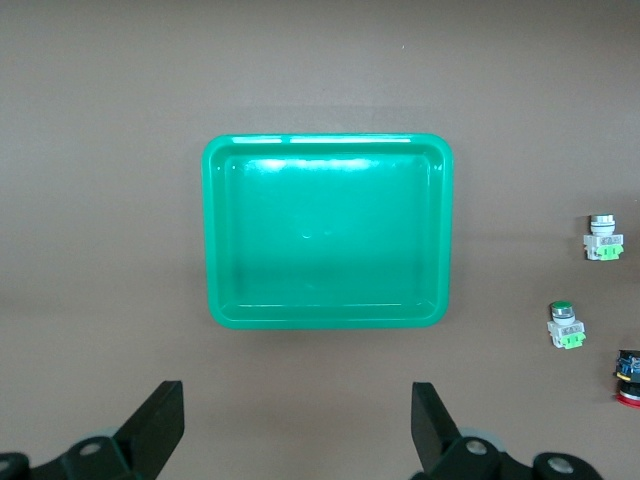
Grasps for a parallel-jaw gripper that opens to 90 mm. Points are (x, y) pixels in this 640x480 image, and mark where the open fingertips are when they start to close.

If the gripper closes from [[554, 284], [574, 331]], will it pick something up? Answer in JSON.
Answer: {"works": false, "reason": "finger_hits_object"}

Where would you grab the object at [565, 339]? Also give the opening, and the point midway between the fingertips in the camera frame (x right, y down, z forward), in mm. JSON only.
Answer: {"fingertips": [[543, 325], [583, 320]], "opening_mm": 59, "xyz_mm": [354, 116, 565]}

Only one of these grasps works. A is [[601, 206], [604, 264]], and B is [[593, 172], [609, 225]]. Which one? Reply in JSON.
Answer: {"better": "A", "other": "finger_hits_object"}

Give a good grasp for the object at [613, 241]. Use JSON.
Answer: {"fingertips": [[597, 207], [602, 265]]}

